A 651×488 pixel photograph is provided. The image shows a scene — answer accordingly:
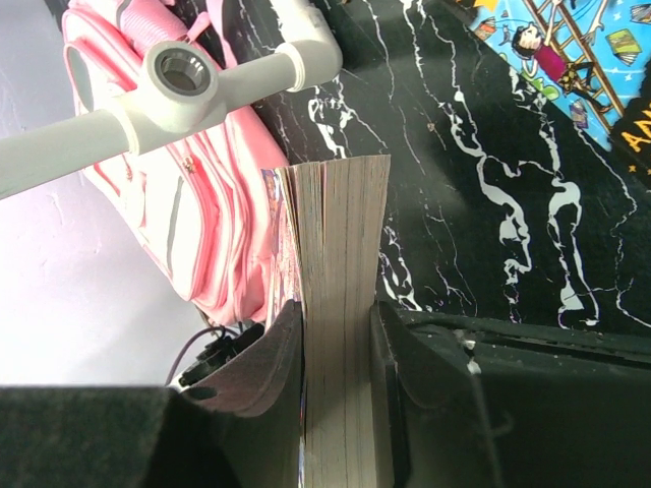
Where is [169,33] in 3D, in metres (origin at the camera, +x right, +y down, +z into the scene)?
(-0.157, -0.213, 0.453)

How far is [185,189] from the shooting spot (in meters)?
0.483

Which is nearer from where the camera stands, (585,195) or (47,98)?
(585,195)

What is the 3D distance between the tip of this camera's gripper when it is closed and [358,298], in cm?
1.6

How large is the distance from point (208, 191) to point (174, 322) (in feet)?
1.707

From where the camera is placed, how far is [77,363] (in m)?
0.816

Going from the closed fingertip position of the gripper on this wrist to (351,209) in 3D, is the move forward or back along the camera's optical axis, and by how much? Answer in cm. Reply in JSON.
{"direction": "back", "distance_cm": 2.0}

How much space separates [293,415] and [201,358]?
553 mm

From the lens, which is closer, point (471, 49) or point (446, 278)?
point (471, 49)

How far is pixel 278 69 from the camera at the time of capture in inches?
11.81

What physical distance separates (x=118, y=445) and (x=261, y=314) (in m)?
0.521

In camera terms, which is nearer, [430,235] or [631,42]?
[631,42]

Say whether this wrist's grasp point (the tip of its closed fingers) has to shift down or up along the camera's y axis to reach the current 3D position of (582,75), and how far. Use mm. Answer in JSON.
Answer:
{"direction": "up", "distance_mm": 103}

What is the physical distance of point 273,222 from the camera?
18.07 inches

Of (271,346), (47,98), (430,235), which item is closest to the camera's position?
(271,346)

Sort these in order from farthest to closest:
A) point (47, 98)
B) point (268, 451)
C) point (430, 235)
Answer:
point (47, 98) > point (430, 235) > point (268, 451)

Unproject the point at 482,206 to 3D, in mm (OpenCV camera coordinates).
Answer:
(112, -27, 310)

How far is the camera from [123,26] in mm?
479

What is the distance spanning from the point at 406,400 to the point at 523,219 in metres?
0.252

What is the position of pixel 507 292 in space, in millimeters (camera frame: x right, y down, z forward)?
(139, 37, 329)

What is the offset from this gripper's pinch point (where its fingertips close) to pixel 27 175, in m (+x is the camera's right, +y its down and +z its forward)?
(-0.148, -0.053, 0.068)

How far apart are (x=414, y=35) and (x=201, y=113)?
147mm

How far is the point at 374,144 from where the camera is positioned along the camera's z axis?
359 millimetres

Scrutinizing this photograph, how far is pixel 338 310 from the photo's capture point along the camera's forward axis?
0.131 metres

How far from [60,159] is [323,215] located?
0.168 metres

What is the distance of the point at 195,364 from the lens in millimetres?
621

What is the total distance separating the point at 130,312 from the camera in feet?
2.853
